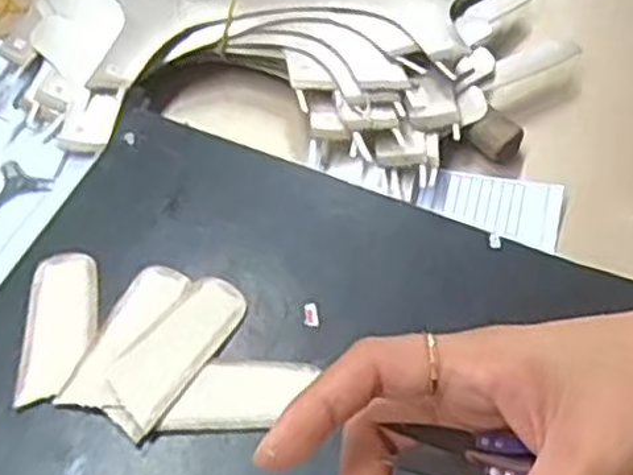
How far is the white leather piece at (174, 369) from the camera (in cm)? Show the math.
Endpoints: (230, 284), (118, 421)
Real size ≈ 7.9 cm
Apparent size = sqrt((230 - 118)^2 + (421 - 284)^2) = 177 px
Focal length ≈ 860 px
Depth = focal length * real size / apparent size = 860 * 7.9 / 177 = 38.4 cm
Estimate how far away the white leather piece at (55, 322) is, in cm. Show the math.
Endpoints: (71, 253), (48, 402)
Real size ≈ 6.9 cm
Apparent size = sqrt((71 - 48)^2 + (402 - 253)^2) = 151 px
Depth = focal length * real size / apparent size = 860 * 6.9 / 151 = 39.3 cm
